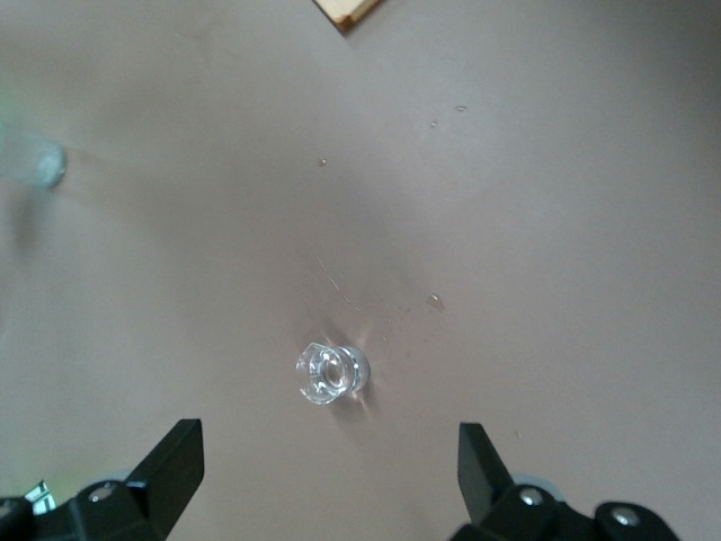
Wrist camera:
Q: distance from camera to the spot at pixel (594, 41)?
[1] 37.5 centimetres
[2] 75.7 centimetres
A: 1
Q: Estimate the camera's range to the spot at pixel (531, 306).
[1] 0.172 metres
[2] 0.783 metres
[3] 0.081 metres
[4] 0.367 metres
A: 4
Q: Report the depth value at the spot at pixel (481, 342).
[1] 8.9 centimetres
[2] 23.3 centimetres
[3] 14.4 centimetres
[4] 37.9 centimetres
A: 4
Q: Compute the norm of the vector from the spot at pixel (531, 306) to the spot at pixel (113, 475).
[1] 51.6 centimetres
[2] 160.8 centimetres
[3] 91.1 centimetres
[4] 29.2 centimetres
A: 1
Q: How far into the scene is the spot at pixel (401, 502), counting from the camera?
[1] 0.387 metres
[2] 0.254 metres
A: 1
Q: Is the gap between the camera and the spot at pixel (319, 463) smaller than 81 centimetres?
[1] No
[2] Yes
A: 2
